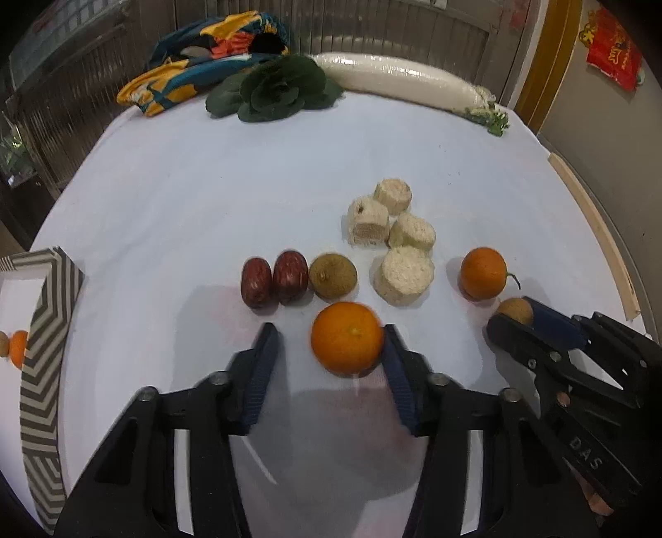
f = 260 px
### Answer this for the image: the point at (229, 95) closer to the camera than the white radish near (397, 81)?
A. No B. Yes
B

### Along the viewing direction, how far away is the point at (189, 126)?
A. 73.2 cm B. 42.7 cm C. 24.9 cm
C

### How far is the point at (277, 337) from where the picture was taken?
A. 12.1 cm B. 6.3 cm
A

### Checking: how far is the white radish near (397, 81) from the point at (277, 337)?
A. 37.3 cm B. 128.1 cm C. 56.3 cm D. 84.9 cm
A

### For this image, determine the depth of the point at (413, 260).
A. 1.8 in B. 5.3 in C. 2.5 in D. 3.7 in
B

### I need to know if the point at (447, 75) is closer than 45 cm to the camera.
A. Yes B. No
A

